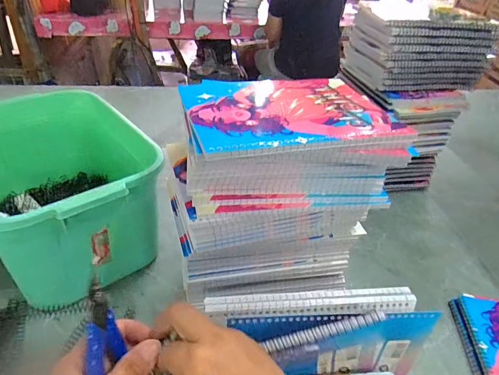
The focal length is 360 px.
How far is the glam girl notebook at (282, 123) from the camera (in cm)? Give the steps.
Endpoints: (193, 132), (413, 129)
Actual size: about 21.8 cm
Apparent size = sqrt((413 - 193)^2 + (132 - 129)^2) = 220 px
Depth = focal length * actual size / apparent size = 360 * 21.8 / 220 = 35.7 cm
